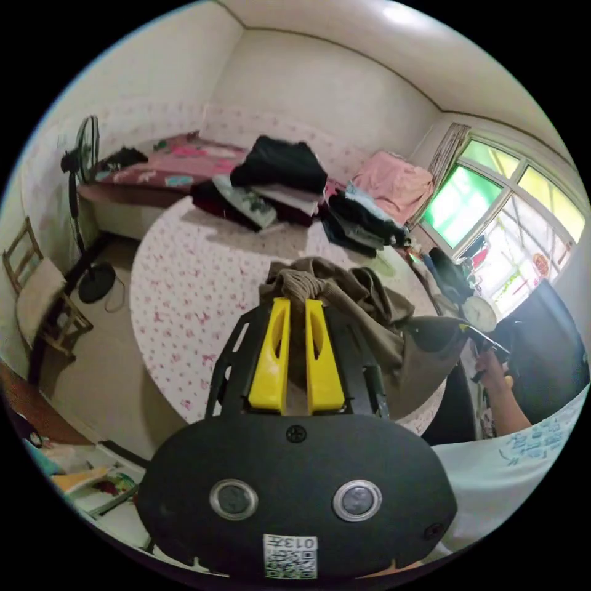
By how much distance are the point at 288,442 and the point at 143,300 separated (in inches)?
16.15

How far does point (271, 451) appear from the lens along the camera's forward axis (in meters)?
0.042

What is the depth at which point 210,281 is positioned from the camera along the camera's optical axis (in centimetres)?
38.1

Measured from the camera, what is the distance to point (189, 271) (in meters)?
0.372

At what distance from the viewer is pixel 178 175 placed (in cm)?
77.4

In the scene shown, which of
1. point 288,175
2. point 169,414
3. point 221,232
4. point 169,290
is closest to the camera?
point 169,414

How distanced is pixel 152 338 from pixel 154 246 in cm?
27.6

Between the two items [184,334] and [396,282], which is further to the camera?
[396,282]

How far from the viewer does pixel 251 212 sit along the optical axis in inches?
19.20

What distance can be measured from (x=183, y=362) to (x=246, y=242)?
15.28 inches

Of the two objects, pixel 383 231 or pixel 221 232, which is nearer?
pixel 221 232

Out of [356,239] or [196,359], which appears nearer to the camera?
[196,359]

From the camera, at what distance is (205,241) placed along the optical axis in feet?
1.471

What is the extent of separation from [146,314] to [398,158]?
2.953 m

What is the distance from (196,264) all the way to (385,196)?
2.081 metres

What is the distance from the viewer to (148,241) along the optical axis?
368mm

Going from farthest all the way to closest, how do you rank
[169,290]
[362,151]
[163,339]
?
[362,151] → [169,290] → [163,339]

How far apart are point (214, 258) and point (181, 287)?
0.124 meters

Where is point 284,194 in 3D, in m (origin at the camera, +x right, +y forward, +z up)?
(-0.044, 0.513, 0.352)

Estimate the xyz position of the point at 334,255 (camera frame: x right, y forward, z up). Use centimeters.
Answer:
(14.5, 66.4, 17.9)

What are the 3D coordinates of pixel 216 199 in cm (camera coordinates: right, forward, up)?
(-26.1, 46.2, 32.2)

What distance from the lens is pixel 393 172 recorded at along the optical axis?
153.2cm

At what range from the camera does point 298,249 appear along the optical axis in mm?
592
